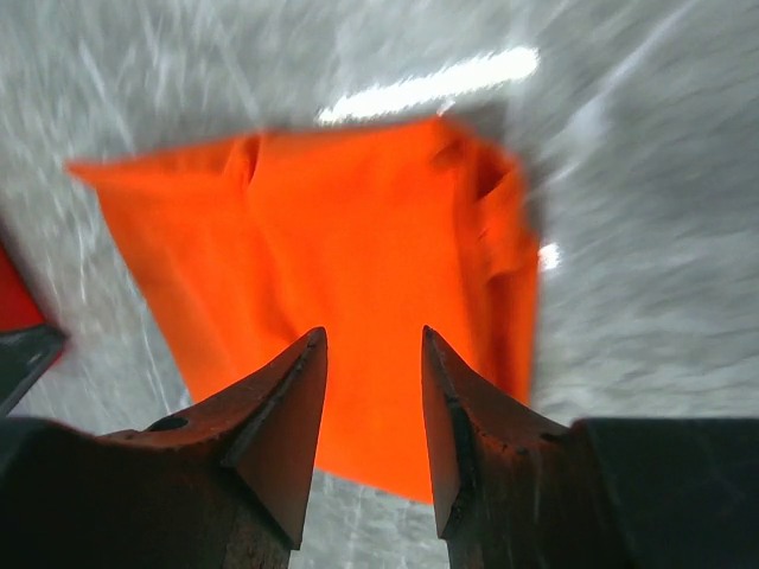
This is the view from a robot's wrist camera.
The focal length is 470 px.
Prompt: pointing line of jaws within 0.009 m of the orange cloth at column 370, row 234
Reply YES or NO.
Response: NO.

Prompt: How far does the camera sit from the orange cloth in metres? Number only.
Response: 0.207

